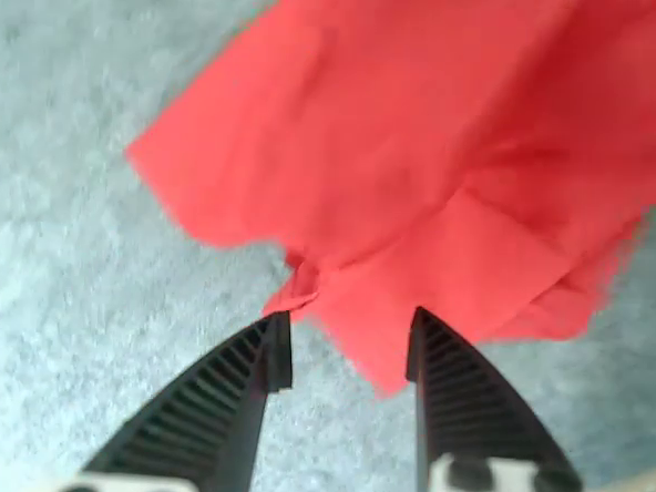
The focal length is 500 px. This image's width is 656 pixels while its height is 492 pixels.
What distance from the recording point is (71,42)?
0.23m

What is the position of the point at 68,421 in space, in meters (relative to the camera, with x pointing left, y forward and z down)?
(0.141, 0.272, 0.095)

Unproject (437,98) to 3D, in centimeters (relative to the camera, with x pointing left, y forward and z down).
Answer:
(-4.4, 20.3, -6.0)

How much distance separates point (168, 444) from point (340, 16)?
17.7 cm

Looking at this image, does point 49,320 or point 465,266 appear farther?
point 49,320

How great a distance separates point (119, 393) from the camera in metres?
0.26

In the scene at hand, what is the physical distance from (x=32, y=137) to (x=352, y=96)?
0.16 meters

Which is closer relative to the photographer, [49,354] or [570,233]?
[570,233]

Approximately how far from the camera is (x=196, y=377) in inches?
4.11

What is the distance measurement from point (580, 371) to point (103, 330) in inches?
8.91

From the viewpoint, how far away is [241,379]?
105mm

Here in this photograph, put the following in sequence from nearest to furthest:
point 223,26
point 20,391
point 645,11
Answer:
point 645,11
point 223,26
point 20,391

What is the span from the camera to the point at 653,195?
0.20 m

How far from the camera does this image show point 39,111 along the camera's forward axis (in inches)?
9.33

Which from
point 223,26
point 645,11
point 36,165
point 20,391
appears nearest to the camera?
point 645,11

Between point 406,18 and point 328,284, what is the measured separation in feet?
0.38

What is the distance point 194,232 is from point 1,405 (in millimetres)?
158

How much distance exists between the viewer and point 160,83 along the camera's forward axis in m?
0.22

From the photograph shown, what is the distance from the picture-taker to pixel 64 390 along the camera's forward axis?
0.27 meters

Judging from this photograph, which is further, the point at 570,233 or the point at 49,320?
the point at 49,320

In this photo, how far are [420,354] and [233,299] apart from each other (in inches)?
5.53

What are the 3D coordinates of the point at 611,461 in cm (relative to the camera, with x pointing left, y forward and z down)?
(-12.4, 22.3, 9.4)

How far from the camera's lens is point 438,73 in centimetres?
20.2
